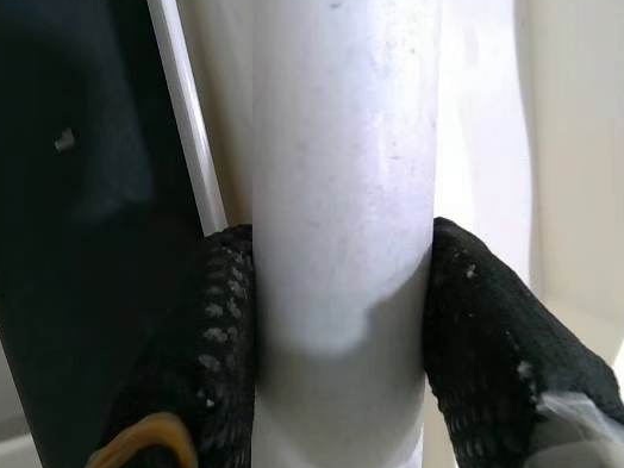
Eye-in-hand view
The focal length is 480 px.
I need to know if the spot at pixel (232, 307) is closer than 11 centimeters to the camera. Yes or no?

Yes.

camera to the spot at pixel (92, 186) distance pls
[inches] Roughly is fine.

5 inches.

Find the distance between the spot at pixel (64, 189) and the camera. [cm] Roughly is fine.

It's about 13 centimeters away.

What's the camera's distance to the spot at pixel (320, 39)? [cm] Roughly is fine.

I'd say 7 centimeters.

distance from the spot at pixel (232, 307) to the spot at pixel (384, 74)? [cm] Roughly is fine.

About 4 centimeters, straight-line.

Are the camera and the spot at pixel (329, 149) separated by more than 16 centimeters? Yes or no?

No.

